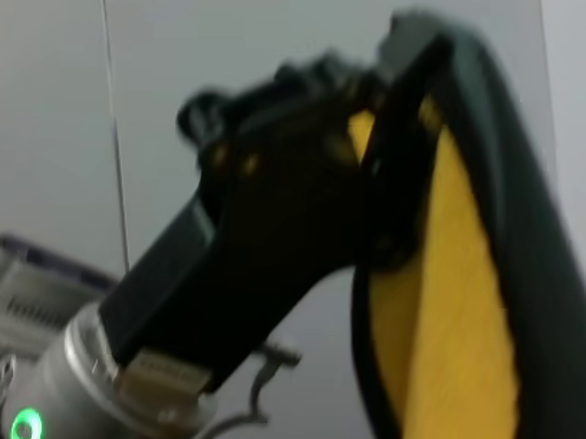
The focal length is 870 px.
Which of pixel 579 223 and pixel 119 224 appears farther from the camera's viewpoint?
pixel 579 223

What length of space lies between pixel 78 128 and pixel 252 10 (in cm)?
15.6

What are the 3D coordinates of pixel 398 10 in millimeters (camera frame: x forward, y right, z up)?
(684, 83, 165)

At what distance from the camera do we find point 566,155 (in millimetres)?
730

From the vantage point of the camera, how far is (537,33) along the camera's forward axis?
72.1cm

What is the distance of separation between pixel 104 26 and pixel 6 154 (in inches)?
4.43

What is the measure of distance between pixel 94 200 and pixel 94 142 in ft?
0.14

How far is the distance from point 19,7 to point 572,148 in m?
0.45

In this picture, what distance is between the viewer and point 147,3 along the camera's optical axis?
0.62 meters

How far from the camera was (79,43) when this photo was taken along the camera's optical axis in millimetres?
613

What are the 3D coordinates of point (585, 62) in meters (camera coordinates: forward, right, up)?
(0.685, 0.230, 0.124)

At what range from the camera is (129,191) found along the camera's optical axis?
2.067ft

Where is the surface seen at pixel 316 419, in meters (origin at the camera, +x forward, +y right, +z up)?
(0.681, 0.018, -0.156)

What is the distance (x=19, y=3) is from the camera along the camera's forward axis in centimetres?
60.0

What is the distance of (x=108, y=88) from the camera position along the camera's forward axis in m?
0.62

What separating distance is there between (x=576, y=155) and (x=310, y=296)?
25.2cm

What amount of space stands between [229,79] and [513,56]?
24.3cm

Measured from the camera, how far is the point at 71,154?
61.6cm

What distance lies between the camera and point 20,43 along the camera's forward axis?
1.974ft
